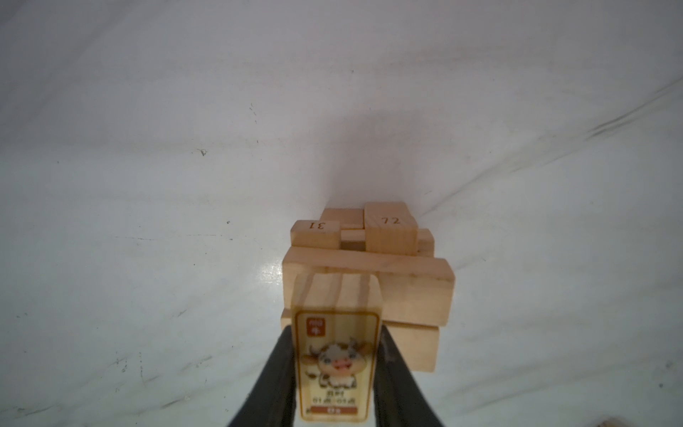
Q: From where the camera sits, does the surface at (241,284) lie nearer than the surface at (259,149)?
A: no
Q: So how far away from us is the surface at (409,305) in this picture? Give it in millimetres. No need to be exact.
A: approximately 105mm
Q: Figure out the depth difference between the surface at (150,280) and the closer surface at (207,122)
Give it in millimetres. No need to be exact.
A: approximately 50mm
